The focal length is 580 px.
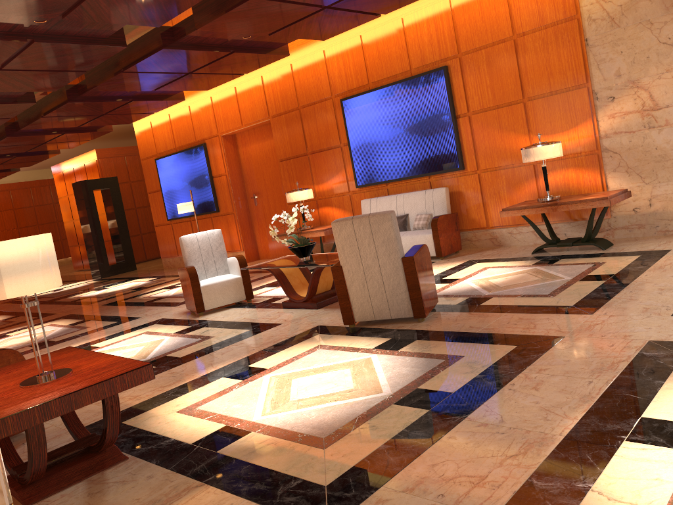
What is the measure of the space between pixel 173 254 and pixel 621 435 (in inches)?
485

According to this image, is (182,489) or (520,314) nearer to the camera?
(182,489)

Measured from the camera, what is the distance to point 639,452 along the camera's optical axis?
2287mm

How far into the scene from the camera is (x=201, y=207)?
1250cm

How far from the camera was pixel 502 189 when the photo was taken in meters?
7.83

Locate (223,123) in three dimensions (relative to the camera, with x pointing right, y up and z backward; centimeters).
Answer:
(-225, 210, -1157)

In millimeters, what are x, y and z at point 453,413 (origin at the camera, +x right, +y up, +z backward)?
(595, -934, -2955)

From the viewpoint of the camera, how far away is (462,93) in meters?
7.97

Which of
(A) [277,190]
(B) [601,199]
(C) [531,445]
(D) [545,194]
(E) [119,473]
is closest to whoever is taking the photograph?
(C) [531,445]

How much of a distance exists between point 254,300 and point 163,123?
23.1 feet

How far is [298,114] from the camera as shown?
10127 millimetres

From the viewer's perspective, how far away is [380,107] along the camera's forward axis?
887 centimetres

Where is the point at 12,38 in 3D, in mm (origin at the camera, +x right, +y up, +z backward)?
(-3302, 1945, -5941)

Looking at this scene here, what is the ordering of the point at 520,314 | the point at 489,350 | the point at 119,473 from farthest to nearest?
the point at 520,314 > the point at 489,350 > the point at 119,473

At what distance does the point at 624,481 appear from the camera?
6.93 feet

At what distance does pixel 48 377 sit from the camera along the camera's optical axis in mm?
2977

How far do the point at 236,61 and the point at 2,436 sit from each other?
6932 mm

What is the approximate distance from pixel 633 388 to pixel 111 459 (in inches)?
107

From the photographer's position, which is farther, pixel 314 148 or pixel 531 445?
pixel 314 148

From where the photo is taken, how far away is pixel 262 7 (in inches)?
249

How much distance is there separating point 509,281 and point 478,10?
3845mm

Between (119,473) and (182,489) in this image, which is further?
(119,473)

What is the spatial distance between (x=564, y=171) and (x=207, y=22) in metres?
4.63
